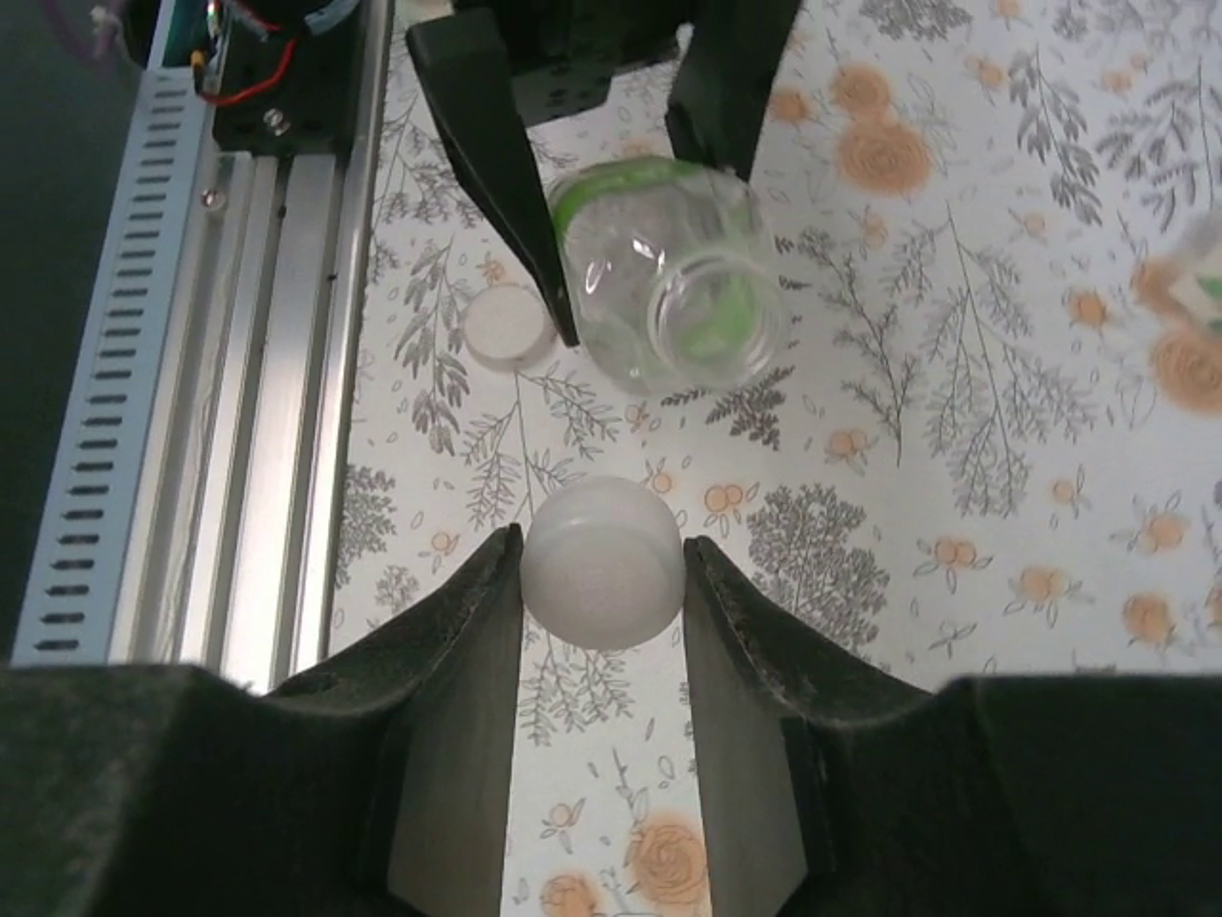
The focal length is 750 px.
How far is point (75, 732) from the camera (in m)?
0.033
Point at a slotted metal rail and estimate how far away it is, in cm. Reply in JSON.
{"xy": [172, 383], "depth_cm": 34.5}
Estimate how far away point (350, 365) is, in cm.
34.7
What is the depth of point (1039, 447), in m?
0.321
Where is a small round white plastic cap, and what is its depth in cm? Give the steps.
Location: (602, 558)
Opposite edges: (603, 478), (603, 650)
Apparent size = 650 - 478 = 172 px
True size: about 3.2 cm
Depth = focal length * true size / apparent size = 750 * 3.2 / 172 = 14.0 cm
